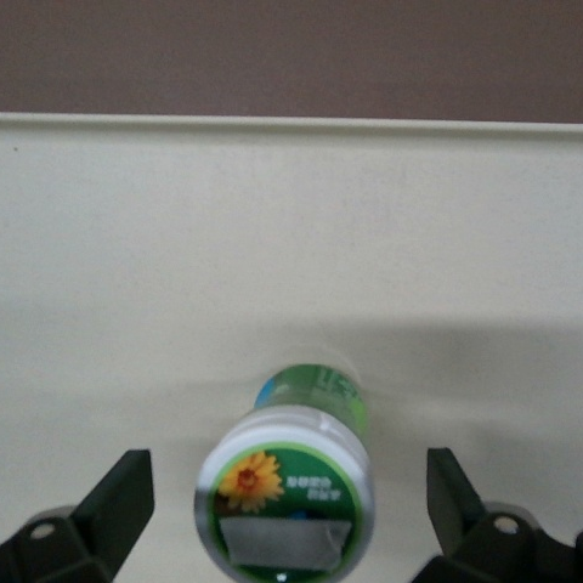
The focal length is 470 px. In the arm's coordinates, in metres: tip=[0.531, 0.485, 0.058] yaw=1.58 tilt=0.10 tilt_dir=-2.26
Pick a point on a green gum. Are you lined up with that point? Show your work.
Green gum: pixel (286, 493)
Spot straight below the gripper: (291, 452)
Error right in the picture ~ 0.001 m
Error up in the picture ~ -0.005 m
Picture right, in the arm's axes = (cos(yaw), sin(yaw)) = (cos(1.58), sin(1.58)) = (-0.009, 1.000)
Picture up, in the arm's axes = (-sin(yaw), cos(yaw)) = (-1.000, -0.009)
Move = error right * picture right + error up * picture up = 0.001 * (-0.009, 1.000) + (-0.005) * (-1.000, -0.009) = (0.005, 0.001) m
Target = tip + move = (0.531, 0.485) + (0.005, 0.001) = (0.536, 0.486) m
Length of the move = sqrt(0.005**2 + 0.001**2) = 0.005 m
Lined up (within 0.02 m)? 0.005 < 0.02, so yes
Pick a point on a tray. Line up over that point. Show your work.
Tray: pixel (50, 243)
Spot straight below the gripper: (291, 452)
Error right in the picture ~ -0.123 m
Error up in the picture ~ 0.074 m
Picture right, in the arm's axes = (cos(yaw), sin(yaw)) = (cos(1.58), sin(1.58)) = (-0.009, 1.000)
Picture up, in the arm's axes = (-sin(yaw), cos(yaw)) = (-1.000, -0.009)
Move = error right * picture right + error up * picture up = -0.123 * (-0.009, 1.000) + 0.074 * (-1.000, -0.009) = (-0.073, -0.124) m
Target = tip + move = (0.531, 0.485) + (-0.073, -0.124) = (0.458, 0.361) m
Length of the move = sqrt((-0.073)**2 + (-0.124)**2) = 0.144 m
Lined up before moving (within 0.02 m)? 0.144 >= 0.02, so no
